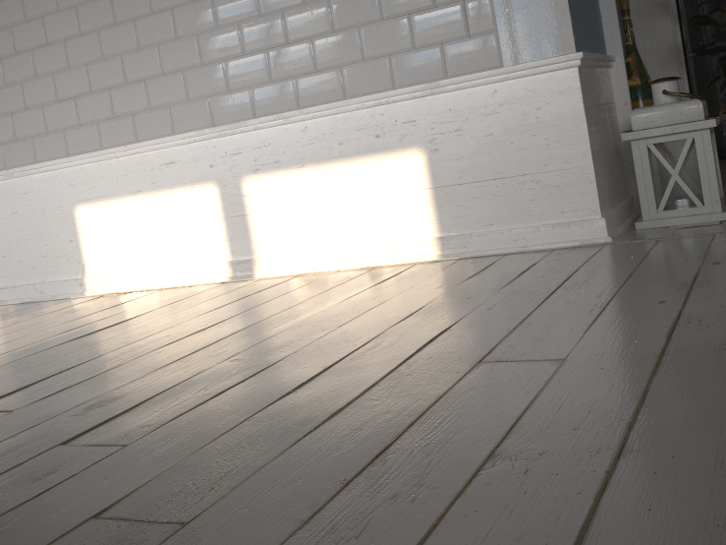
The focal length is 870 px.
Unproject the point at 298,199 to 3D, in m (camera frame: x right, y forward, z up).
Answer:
(-0.24, 3.20, 0.27)

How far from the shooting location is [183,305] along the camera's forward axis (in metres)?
2.94

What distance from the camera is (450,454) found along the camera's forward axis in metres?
1.16

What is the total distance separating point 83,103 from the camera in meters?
3.52

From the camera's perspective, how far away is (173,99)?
3.33 meters

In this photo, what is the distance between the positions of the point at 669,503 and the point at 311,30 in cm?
240

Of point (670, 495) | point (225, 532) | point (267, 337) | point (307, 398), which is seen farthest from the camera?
point (267, 337)

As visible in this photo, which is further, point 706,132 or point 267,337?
point 706,132

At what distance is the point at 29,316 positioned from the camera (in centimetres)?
335

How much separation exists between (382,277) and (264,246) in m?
0.68

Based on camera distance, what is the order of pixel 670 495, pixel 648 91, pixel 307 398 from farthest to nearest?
pixel 648 91 > pixel 307 398 > pixel 670 495

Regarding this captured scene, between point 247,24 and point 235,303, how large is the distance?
106 cm

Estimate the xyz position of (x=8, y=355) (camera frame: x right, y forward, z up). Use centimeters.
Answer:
(-103, 253, -24)

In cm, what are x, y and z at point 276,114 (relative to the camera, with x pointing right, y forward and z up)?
(-32, 314, 58)

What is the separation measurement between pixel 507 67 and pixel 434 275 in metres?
0.71

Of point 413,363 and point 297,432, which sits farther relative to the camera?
point 413,363

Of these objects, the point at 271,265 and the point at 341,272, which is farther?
the point at 271,265

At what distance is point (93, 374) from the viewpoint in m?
2.06

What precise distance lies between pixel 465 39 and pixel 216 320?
3.94 feet

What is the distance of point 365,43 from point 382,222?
24.6 inches

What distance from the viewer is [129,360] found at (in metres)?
2.16

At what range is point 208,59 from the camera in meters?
3.22

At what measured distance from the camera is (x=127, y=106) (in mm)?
3429
